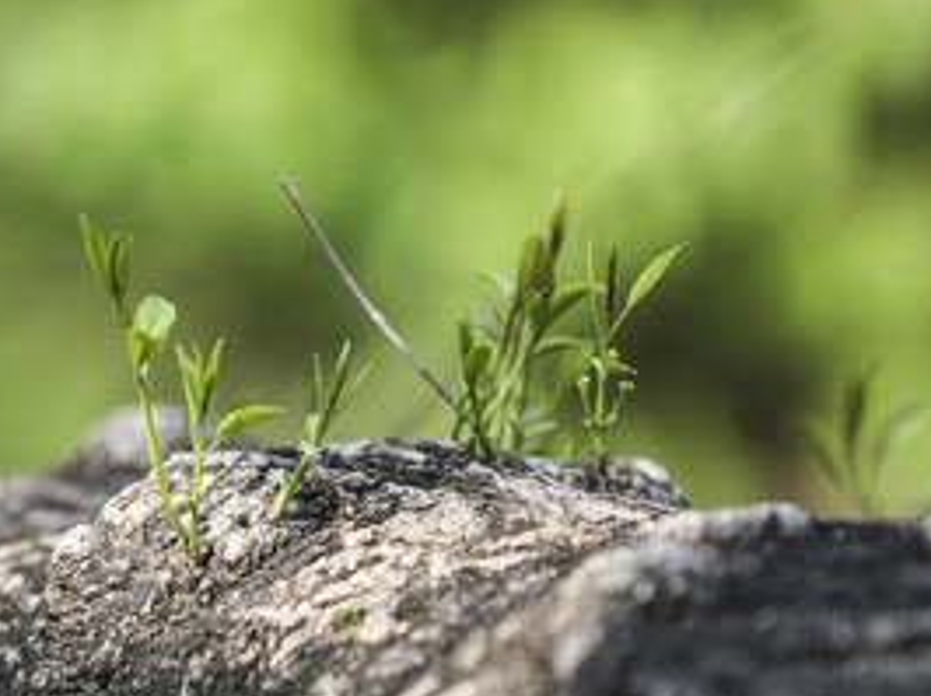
From the viewpoint of this photo, the thin stem seen at x=365, y=299 is 59.4 centimeters away.
From the viewpoint of this photo, the young shoot seen at x=194, y=379 is 55.3 centimeters away.
From the viewpoint of this photo, point x=491, y=543 is 53.2 centimeters away.
From the viewpoint of this photo, point x=838, y=669 is 45.7 centimeters away.
From the viewpoint of this photo, point x=218, y=529 is 55.3 centimeters away.
From the viewpoint of this photo, point x=246, y=582 is 54.3 centimeters away.
The segment joining the thin stem seen at x=365, y=299 and the young shoot seen at x=194, y=379 has a length of 5.9 centimeters.
